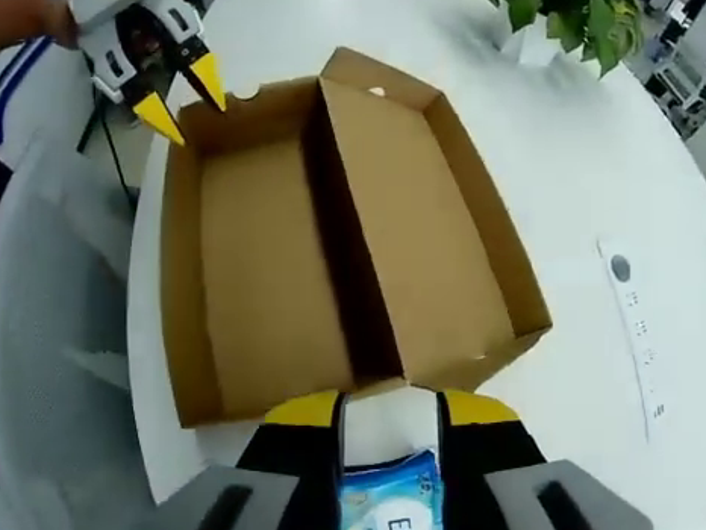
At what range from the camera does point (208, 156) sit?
1.130 feet

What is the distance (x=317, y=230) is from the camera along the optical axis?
317 millimetres

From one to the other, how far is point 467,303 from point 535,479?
21.3cm

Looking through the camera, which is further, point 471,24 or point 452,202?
point 471,24

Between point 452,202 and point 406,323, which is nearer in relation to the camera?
point 406,323

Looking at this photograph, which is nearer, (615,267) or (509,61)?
(615,267)

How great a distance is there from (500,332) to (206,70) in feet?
1.07

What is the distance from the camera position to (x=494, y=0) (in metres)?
0.46

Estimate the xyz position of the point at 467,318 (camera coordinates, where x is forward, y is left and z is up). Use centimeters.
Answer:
(24.5, -9.2, -4.4)

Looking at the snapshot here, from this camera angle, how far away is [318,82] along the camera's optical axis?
285 millimetres

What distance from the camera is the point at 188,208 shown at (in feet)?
0.94

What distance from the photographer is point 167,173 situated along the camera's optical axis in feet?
0.78

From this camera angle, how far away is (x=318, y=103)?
29.9cm

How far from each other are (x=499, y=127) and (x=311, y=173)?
0.27 meters

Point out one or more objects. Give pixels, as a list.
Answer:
- brown cardboard shoe box (341, 253)

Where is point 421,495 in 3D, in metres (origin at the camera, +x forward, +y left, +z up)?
(0.198, -0.048, -0.182)

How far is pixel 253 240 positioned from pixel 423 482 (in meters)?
0.27

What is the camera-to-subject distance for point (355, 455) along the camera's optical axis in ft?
0.80
